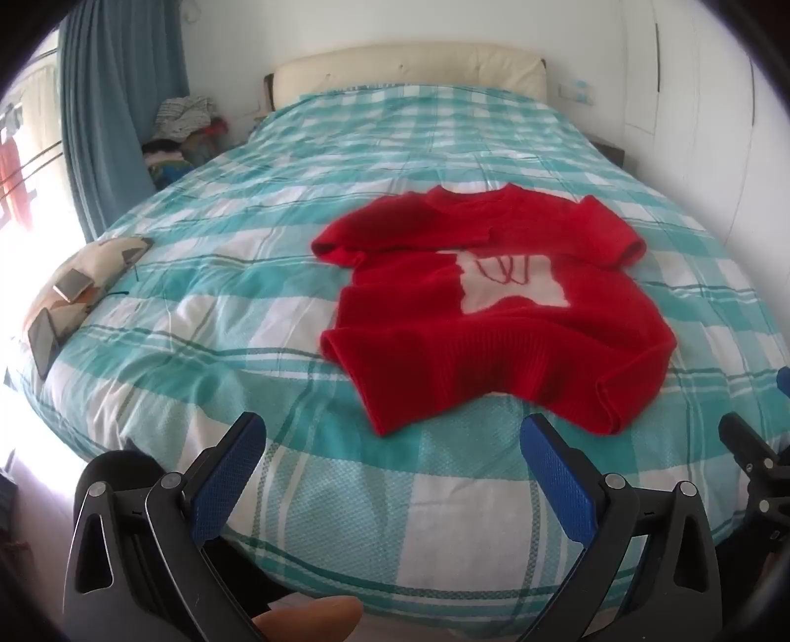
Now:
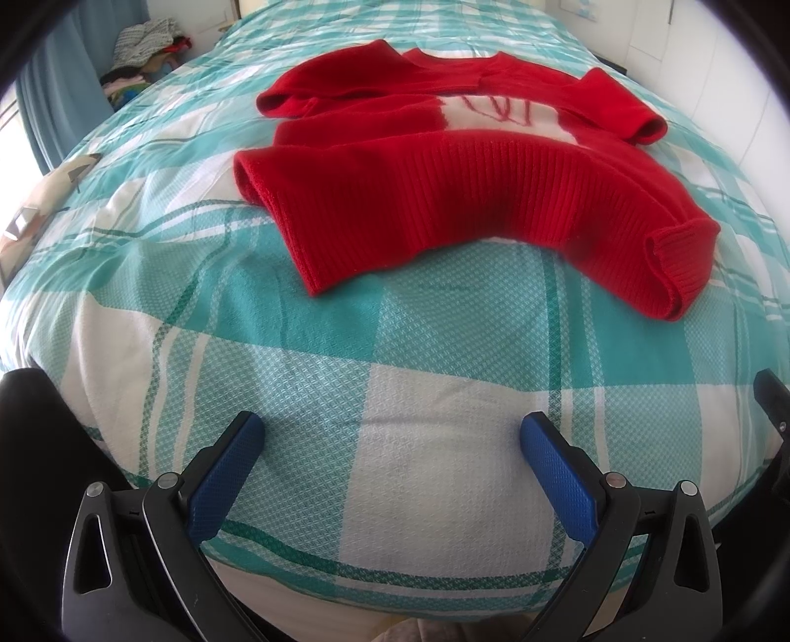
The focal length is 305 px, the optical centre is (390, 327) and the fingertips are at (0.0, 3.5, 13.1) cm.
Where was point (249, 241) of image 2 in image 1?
[328, 391]
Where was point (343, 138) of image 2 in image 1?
[392, 314]
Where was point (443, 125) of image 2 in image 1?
[462, 296]
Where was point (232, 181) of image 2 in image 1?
[315, 344]
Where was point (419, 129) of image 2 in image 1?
[445, 311]
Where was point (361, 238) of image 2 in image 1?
[409, 401]
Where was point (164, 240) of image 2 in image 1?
[250, 370]
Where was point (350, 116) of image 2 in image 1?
[394, 288]
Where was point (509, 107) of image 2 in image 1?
[512, 266]
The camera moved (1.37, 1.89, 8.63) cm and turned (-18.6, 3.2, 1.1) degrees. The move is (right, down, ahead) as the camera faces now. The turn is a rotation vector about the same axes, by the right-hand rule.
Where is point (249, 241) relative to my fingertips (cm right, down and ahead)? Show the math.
In image 1: (328, 391)
Lens distortion: too large to triangulate
Depth by eye: about 14.3 cm
Right of the camera: about -7.4 cm
Down from the camera: about -4.5 cm
Offset = (right, down, depth) - fingertips = (-7.4, -4.5, 14.3) - (0.0, 3.5, 13.1) = (-7.4, -8.0, 1.2) cm
Between the fingers? no
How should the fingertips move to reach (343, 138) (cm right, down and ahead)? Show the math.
In image 1: (392, 314)
Lens distortion: too large to triangulate
Depth by eye: about 16.9 cm
Right of the camera: about -3.1 cm
Down from the camera: about -12.3 cm
Offset = (right, down, depth) - fingertips = (-3.1, -12.3, 16.9) - (0.0, 3.5, 13.1) = (-3.1, -15.8, 3.8) cm
Between the fingers? no
